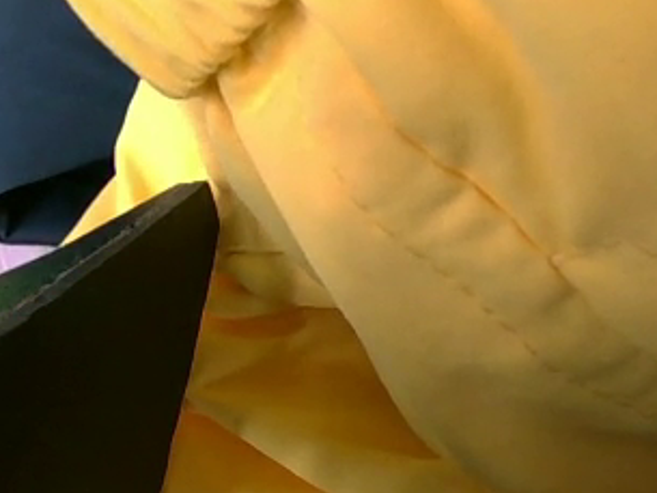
Q1. What is the distance between the camera and the spot at pixel (244,379)?
[1] 65 mm [2] 130 mm
A1. 2

Q2. Next: the spot at pixel (617,427) or the spot at pixel (238,487), which is closer to the camera?
[1] the spot at pixel (617,427) [2] the spot at pixel (238,487)
A2. 1

Q3. Say the depth of the yellow shorts located at (617,97).
[1] 41 mm [2] 129 mm [3] 230 mm [4] 72 mm
A3. 4

